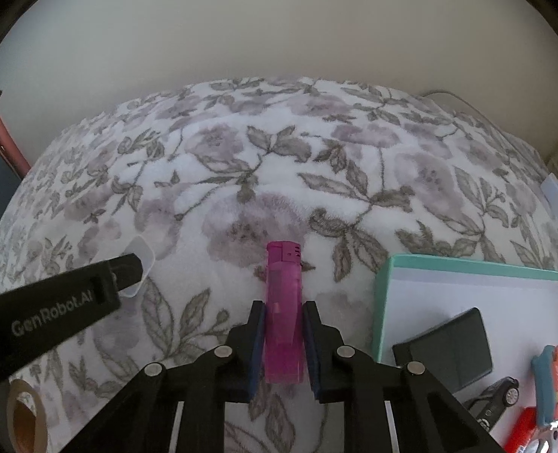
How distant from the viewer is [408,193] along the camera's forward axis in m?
0.171

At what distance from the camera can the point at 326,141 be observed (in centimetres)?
20.9

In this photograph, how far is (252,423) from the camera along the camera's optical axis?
0.314 ft

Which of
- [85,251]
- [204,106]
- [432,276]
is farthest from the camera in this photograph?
[204,106]

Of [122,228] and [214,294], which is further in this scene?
[122,228]

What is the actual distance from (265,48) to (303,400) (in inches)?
17.63

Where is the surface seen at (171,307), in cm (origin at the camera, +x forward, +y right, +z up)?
(13.9, -7.4, -5.4)

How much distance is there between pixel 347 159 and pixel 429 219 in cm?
8.8

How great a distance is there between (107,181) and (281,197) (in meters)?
0.210

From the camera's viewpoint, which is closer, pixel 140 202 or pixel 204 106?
pixel 140 202

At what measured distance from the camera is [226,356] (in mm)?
68

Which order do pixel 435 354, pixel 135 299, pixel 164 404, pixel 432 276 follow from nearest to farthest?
1. pixel 164 404
2. pixel 435 354
3. pixel 432 276
4. pixel 135 299

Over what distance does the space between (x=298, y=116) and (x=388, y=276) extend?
20.4cm

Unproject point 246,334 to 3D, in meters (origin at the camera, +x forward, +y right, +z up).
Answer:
(0.084, -0.013, -0.042)

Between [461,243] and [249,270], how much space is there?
16.6 cm

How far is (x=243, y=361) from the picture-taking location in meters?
0.069

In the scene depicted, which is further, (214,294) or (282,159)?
(282,159)

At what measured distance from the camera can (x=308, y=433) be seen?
0.090 m

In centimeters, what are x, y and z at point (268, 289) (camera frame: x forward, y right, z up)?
(12.2, -0.6, -3.4)

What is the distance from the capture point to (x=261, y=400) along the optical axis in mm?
104

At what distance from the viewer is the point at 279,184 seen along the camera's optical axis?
175 mm

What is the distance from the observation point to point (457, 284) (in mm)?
122

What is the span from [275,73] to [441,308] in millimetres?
403
